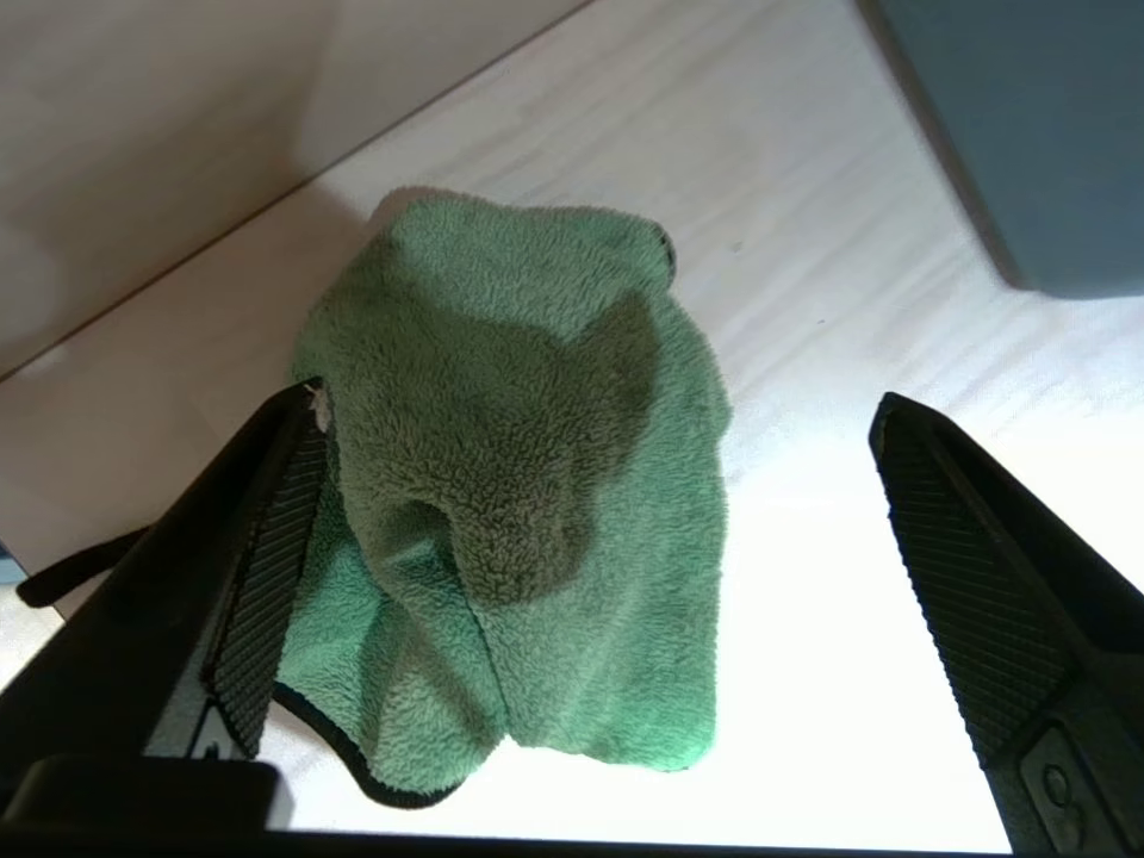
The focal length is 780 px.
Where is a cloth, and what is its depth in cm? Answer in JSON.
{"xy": [507, 478], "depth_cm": 17.1}
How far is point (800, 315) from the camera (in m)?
0.259
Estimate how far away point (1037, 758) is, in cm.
8.2
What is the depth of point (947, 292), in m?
0.268
